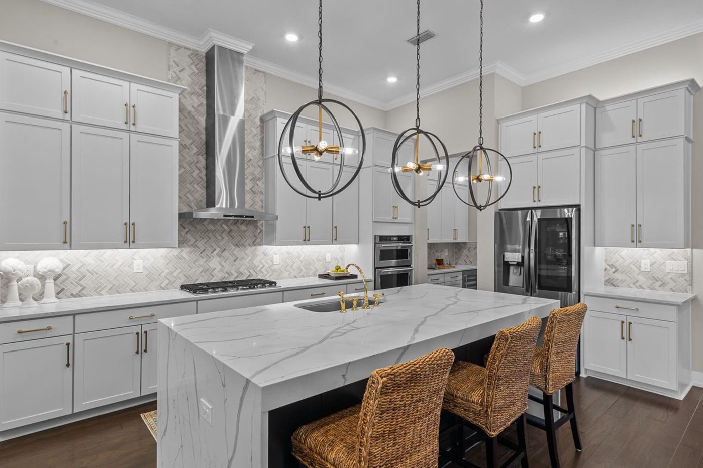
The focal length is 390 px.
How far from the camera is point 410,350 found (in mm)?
1833

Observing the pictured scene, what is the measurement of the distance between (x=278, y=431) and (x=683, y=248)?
13.8 feet

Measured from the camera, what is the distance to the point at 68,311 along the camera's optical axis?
9.94 feet

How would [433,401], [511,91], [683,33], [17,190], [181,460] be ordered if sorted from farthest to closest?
[511,91]
[683,33]
[17,190]
[181,460]
[433,401]

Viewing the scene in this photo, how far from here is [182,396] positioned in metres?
1.94

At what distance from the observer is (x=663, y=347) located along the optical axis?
347cm

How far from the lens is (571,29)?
3.92m

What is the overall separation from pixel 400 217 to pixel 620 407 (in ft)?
10.7

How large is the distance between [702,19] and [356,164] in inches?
152

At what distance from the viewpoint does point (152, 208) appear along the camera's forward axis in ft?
12.1

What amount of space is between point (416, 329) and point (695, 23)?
4.29m

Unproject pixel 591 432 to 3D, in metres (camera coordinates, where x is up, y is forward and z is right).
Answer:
(-1.50, 2.87, 1.82)

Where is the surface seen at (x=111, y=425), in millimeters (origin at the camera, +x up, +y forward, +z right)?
(-1495, 3078, -1861)

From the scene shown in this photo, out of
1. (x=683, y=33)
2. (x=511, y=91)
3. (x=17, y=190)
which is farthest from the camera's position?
(x=511, y=91)

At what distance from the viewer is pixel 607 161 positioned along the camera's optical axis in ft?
13.3

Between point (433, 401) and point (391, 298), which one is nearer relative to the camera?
point (433, 401)

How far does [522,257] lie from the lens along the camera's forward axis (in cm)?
439

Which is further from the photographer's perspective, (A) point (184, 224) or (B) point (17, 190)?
(A) point (184, 224)

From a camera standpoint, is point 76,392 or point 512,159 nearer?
point 76,392

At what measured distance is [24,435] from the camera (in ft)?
9.59

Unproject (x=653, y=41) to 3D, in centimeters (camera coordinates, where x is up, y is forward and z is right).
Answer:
(204, 403, 320)

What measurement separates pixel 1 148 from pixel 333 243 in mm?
3258

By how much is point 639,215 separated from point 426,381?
12.0 feet
